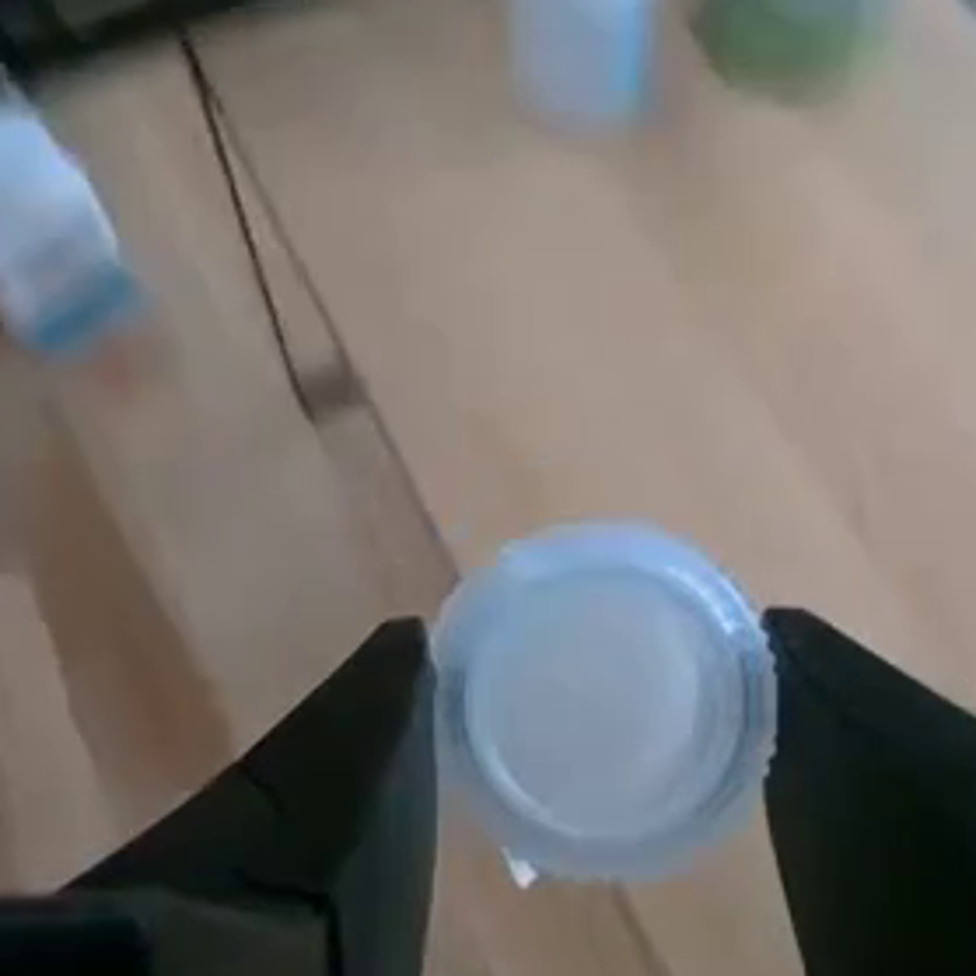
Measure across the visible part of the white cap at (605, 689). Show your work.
Actual span ≈ 3.0 cm
Edges: (605, 526), (605, 876)
Apparent span = 876 − 526 = 350 px
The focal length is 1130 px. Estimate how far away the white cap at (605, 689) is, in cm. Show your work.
Depth = focal length × actual span / apparent span = 1130 × 3.0 / 350 = 9.7 cm
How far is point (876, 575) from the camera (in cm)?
22.3
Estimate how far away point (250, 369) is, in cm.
41.9
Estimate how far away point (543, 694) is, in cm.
9.9
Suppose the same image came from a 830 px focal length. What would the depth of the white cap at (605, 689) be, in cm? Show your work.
Depth = focal length × actual span / apparent span = 830 × 3.0 / 350 = 7.1 cm
